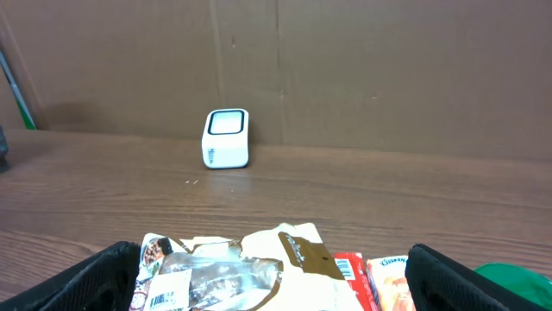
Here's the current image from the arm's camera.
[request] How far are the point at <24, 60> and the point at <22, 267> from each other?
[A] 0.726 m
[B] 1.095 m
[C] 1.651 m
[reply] A
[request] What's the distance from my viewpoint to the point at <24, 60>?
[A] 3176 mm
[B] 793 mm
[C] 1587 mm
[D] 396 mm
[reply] B
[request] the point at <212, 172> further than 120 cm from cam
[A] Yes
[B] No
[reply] B
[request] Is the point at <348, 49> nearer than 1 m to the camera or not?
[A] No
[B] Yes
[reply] B
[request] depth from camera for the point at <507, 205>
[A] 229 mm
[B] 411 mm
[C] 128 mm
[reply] B
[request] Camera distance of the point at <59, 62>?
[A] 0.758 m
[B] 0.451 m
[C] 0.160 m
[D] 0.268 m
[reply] A
